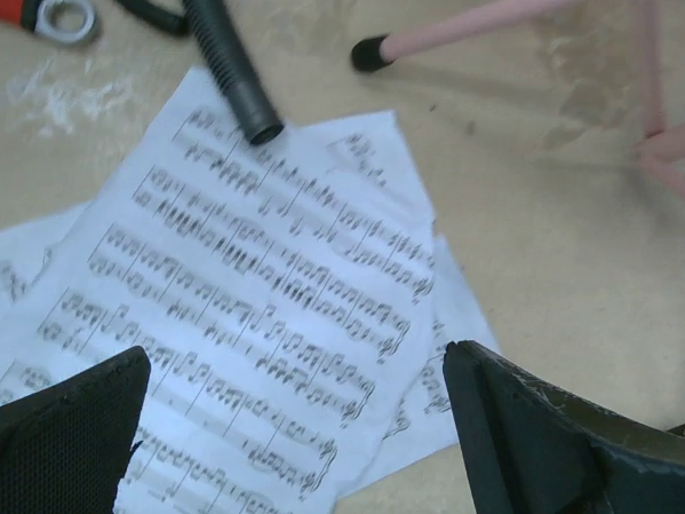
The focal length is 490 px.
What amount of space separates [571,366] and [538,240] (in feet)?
0.274

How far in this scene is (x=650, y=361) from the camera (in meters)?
0.327

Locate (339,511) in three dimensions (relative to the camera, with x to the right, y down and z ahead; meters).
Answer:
(-0.002, 0.146, 0.277)

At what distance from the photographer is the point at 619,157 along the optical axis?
0.343 m

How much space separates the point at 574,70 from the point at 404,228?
0.175 metres

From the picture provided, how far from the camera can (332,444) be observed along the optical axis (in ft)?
0.903

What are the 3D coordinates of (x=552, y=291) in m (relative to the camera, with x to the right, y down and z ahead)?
(0.136, 0.022, 0.320)

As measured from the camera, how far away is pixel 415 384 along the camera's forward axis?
0.957 feet

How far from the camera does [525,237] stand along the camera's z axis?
1.055 ft

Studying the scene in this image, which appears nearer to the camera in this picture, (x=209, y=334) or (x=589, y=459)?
(x=589, y=459)

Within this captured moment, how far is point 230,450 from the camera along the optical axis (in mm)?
267

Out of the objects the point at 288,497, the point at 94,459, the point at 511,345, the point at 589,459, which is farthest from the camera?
the point at 511,345

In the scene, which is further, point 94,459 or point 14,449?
point 94,459

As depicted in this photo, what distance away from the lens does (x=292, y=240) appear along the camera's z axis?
0.290 metres

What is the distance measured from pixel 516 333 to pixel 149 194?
23.8 centimetres

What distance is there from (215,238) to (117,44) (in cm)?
13.0

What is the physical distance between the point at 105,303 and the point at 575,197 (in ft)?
0.989

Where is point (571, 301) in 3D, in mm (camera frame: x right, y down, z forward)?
(149, 29, 322)

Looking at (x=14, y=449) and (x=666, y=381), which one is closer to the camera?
(x=14, y=449)

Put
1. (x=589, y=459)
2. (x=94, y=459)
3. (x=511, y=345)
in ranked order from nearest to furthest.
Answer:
(x=589, y=459), (x=94, y=459), (x=511, y=345)

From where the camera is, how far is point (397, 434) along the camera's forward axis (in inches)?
11.26

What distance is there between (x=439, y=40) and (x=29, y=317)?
27.2 centimetres

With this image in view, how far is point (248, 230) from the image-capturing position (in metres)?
0.286
